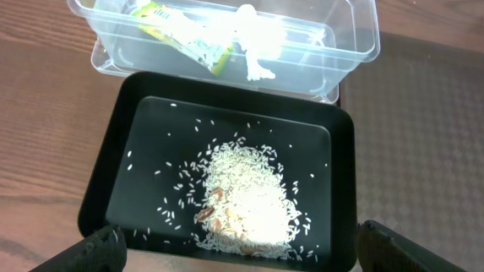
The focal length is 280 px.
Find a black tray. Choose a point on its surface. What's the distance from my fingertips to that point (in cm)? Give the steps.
Where the fingertips would meet: pixel (236, 237), depth ≈ 9.5 cm
Black tray: pixel (310, 126), depth ≈ 35.6 cm
Forward = object depth - fingertip depth = 35.6 - 9.5 = 26.1 cm
Right of the fingertips ≈ 9.4 cm
Down from the fingertips ≈ -5.1 cm
Distance = sqrt(forward^2 + right^2 + down^2) = sqrt(26.1^2 + 9.4^2 + (-5.1)^2) = 28.2 cm
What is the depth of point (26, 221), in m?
0.276
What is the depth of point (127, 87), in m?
0.307
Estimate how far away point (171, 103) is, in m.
0.341
